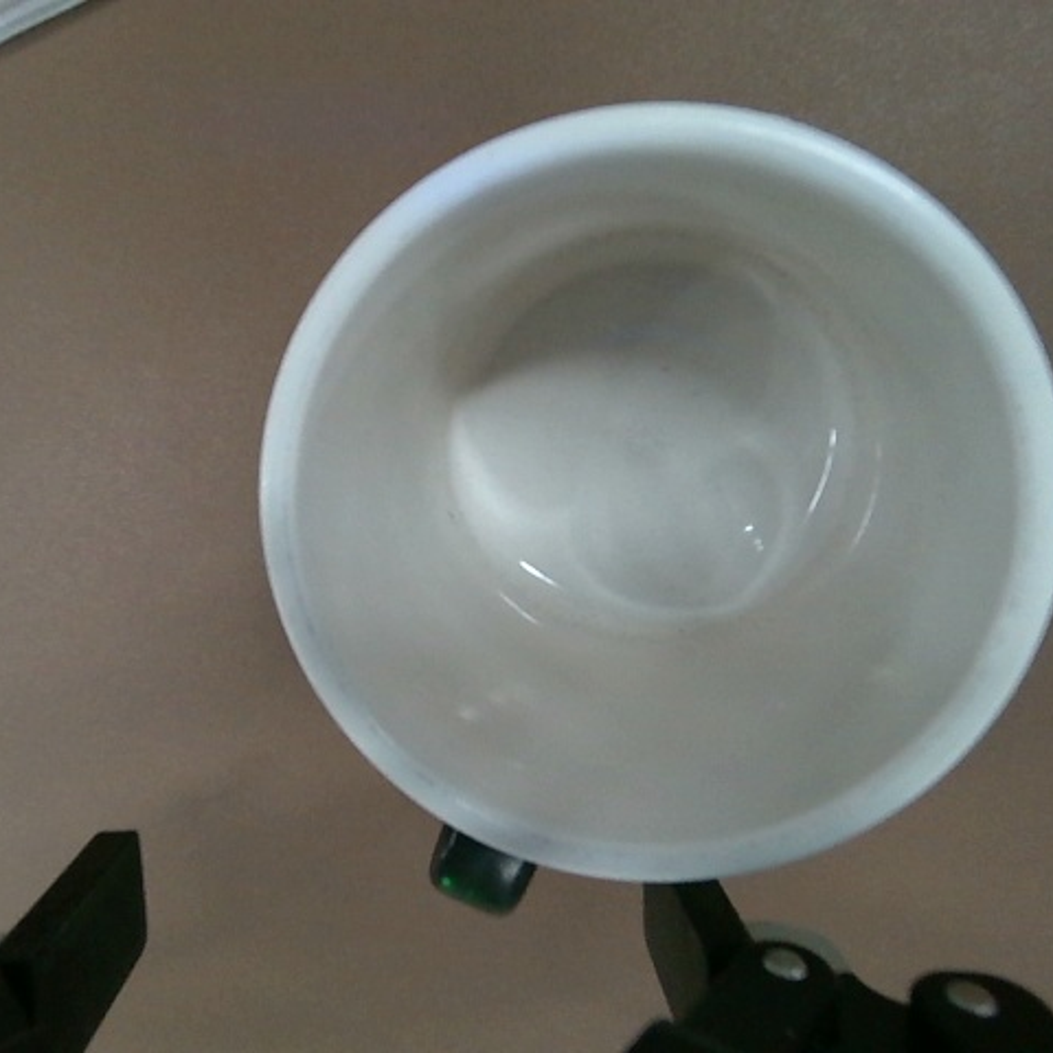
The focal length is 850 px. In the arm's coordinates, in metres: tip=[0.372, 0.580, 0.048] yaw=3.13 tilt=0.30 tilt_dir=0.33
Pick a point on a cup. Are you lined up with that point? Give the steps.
Cup: at (670, 466)
Going straight down, the gripper lands at: (457, 739)
Error right in the image: about 0.046 m
Error up in the image: about 0.069 m
Image right, in the arm's axes = (cos(yaw), sin(yaw)) = (cos(3.13), sin(3.13)) = (-1.000, 0.012)
Image up, in the arm's axes = (-sin(yaw), cos(yaw)) = (-0.012, -1.000)
Move = error right * image right + error up * image up = 0.046 * (-1.000, 0.012) + 0.069 * (-0.012, -1.000) = (-0.047, -0.068) m
Goal = tip + move = (0.372, 0.580) + (-0.047, -0.068) = (0.325, 0.512) m
Length of the move = sqrt((-0.047)^2 + (-0.068)^2) = 0.083 m
Lined up (within 0.02 m)? 0.083 >= 0.02, so no
